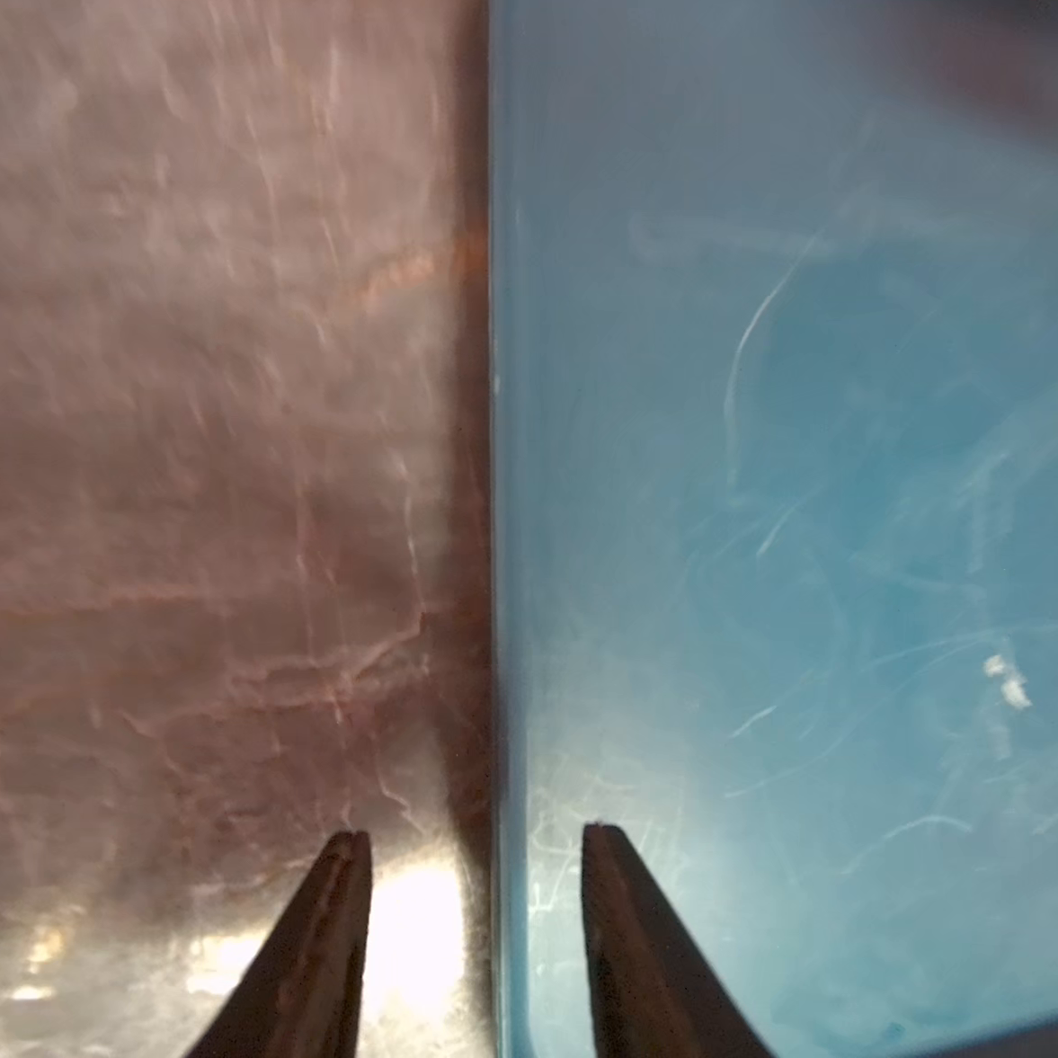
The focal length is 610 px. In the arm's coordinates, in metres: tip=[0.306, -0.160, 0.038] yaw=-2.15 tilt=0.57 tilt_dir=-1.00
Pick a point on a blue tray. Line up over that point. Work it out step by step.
Blue tray: at (923, 246)
Spot straight below the gripper: (440, 786)
Gap right in the picture ≈ 0.116 m
Gap up in the picture ≈ 0.113 m
Picture right, in the arm's axes = (cos(yaw), sin(yaw)) = (cos(-2.15), sin(-2.15)) = (-0.547, -0.837)
Picture up, in the arm's axes = (-sin(yaw), cos(yaw)) = (0.837, -0.547)
Move = gap right · picture right + gap up · picture up = 0.116 · (-0.547, -0.837) + 0.113 · (0.837, -0.547) = (0.031, -0.159) m
New position = tip + move = (0.306, -0.160) + (0.031, -0.159) = (0.337, -0.319) m
Distance to move = √(0.031² + (-0.159)²) = 0.162 m
Lined up to begin with (within 0.02 m)? 0.162 ≥ 0.02, so no
